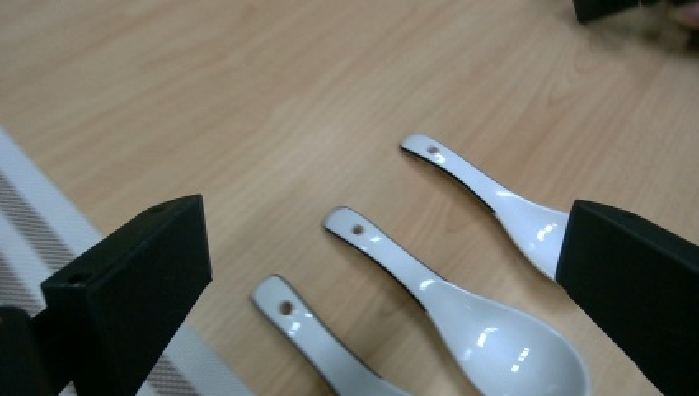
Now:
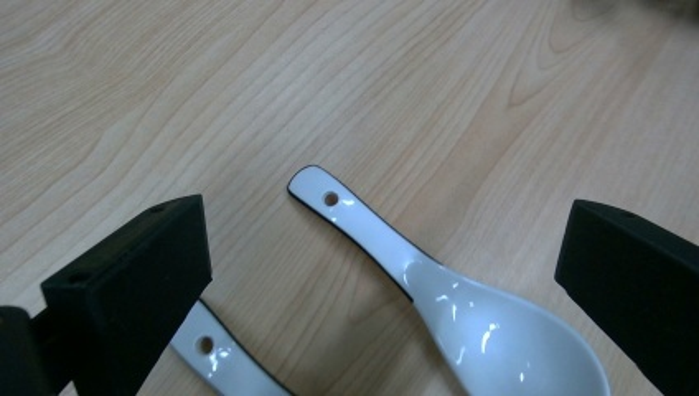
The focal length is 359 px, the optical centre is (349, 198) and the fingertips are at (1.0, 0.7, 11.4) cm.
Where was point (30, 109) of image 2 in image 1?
[227, 95]
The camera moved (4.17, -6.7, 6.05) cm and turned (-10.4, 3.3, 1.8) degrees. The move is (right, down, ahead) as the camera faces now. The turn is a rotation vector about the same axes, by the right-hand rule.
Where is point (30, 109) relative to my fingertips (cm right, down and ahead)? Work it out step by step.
Match in image 1: (227, 95)
Lens distortion: small
Without the rotation = (227, 95) rotated by (10.4, -3.3, -1.8) degrees = (189, 21)
Shift in x = 189 − 30 = 159 px
Pixels from centre = 189 − 349 = -160 px
Depth = (focal length × move right − pixels from centre × move ahead) / shift = (359 × 4.17 − (-160) × 6.05) / 159 = (1497.03 − (-968)) / 159 = 2465.03 / 159 = 15.5 cm
Right of the camera = (x − centre x) × depth / focal length = (30 − 349) × 15.5 / 359 = -13.8 cm
Down from the camera = (y − centre y) × depth / focal length = (109 − 198) × 15.5 / 359 = -3.8 cm
Offset = (right, down, depth) − fingertips = (-13.8, -3.8, 15.5) − (1.0, 0.7, 11.4) = (-14.8, -4.5, 4.1) cm
Between the fingers? no
